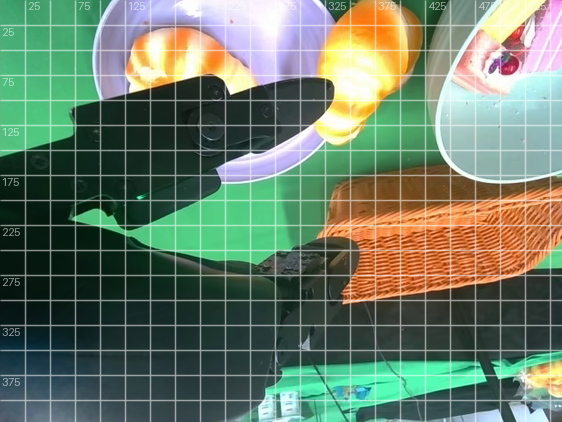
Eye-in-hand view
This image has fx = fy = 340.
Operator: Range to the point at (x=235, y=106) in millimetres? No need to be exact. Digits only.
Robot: 86
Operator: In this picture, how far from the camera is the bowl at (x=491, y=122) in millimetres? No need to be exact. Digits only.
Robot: 307
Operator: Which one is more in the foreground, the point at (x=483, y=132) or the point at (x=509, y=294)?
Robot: point at (x=483, y=132)
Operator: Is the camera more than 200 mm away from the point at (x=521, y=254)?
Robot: Yep.
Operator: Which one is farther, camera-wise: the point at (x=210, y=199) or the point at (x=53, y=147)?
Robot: point at (x=210, y=199)
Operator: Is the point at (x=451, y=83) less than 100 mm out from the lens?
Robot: Nope.
